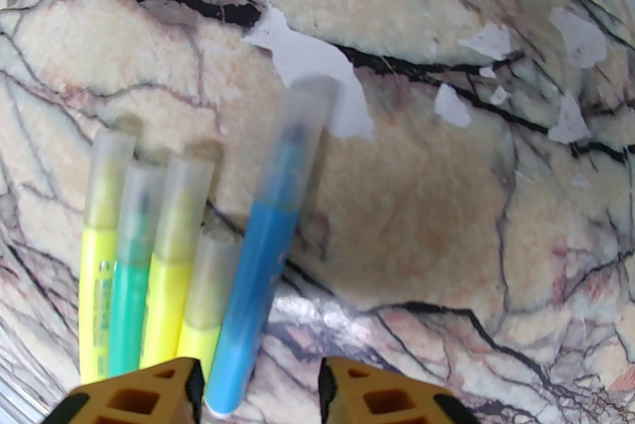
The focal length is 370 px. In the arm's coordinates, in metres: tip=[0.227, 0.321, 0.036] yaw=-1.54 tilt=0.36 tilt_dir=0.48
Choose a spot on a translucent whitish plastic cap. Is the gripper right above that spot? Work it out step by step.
Translucent whitish plastic cap: pixel (217, 257)
Where the gripper would land: (286, 287)
Offset right in the image ≈ -0.022 m
Offset up in the image ≈ 0.014 m
Image right, in the arm's axes = (cos(yaw), sin(yaw)) = (cos(-1.54), sin(-1.54)) = (0.031, -1.000)
Image up, in the arm's axes = (-sin(yaw), cos(yaw)) = (1.000, 0.031)
Move = offset right × image right + offset up × image up = -0.022 × (0.031, -1.000) + 0.014 × (1.000, 0.031) = (0.013, 0.022) m
New position = tip + move = (0.227, 0.321) + (0.013, 0.022) = (0.240, 0.343) m
Distance to move = √(0.013² + 0.022²) = 0.026 m
Lined up (within 0.02 m)? 0.026 ≥ 0.02, so no
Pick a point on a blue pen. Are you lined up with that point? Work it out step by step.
Blue pen: pixel (306, 102)
Where the gripper would land: (286, 287)
Offset right in the image ≈ 0.006 m
Offset up in the image ≈ 0.064 m
Image right, in the arm's axes = (cos(yaw), sin(yaw)) = (cos(-1.54), sin(-1.54)) = (0.031, -1.000)
Image up, in the arm's axes = (-sin(yaw), cos(yaw)) = (1.000, 0.031)
Move = offset right × image right + offset up × image up = 0.006 × (0.031, -1.000) + 0.064 × (1.000, 0.031) = (0.064, -0.004) m
New position = tip + move = (0.227, 0.321) + (0.064, -0.004) = (0.291, 0.317) m
Distance to move = √(0.064² + (-0.004)²) = 0.064 m
Lined up (within 0.02 m)? 0.064 ≥ 0.02, so no
